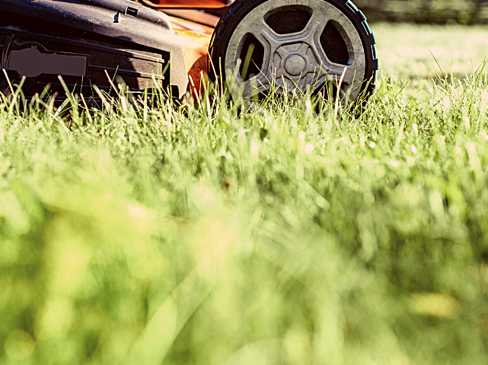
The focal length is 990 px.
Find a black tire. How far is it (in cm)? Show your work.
Position in the image: (295, 42)
Opposite edges: (214, 35), (374, 52)
Span in pixels = √((374 − 214)² + (52 − 35)²) = 161 px
True span ≈ 19.4 cm
Depth = focal length × true span ÷ span in pixels = 990 × 19.4 ÷ 161 = 119.3 cm
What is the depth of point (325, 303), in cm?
71.9
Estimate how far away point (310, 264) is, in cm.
75.3
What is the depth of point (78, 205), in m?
0.761
